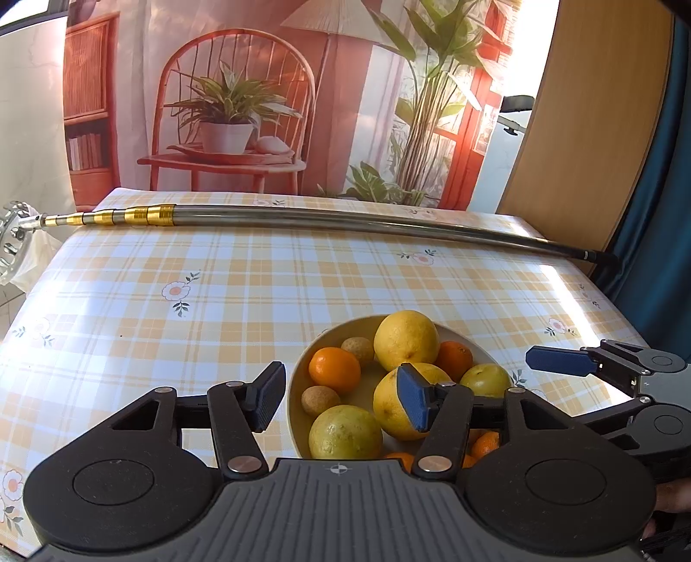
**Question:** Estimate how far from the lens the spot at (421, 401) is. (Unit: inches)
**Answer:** Approximately 4.0 in.

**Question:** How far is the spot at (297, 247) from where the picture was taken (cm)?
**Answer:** The camera is 41.1 cm from the spot at (297, 247).

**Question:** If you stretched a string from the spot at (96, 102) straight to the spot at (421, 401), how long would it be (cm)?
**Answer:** Best guess: 98.0 cm.

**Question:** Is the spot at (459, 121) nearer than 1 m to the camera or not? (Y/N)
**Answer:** Y

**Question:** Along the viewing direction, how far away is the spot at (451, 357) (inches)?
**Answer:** 10.2 in.

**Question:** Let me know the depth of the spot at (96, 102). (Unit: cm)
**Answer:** Somewhere near 56.1 cm.

